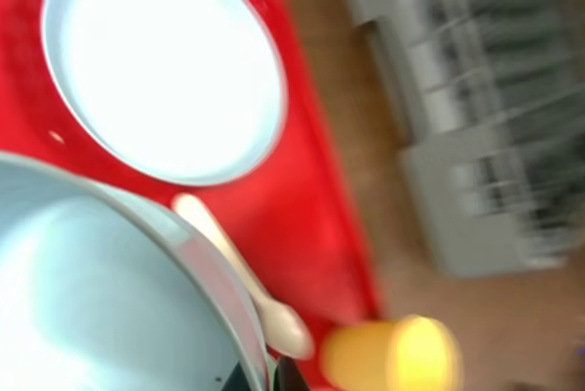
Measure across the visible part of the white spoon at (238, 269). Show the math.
Real size ≈ 16.2 cm
Edge pixels: (182, 194), (305, 358)
Size in the image = sqrt((305 - 182)^2 + (358 - 194)^2) = 205 px
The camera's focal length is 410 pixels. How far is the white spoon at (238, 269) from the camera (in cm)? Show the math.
Distance = focal length * real size / size in the image = 410 * 16.2 / 205 = 32.4 cm
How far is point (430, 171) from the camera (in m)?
0.472
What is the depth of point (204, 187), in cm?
31.3
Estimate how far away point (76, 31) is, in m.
0.276
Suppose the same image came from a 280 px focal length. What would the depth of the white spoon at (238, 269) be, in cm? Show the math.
Distance = focal length * real size / size in the image = 280 * 16.2 / 205 = 22.1 cm
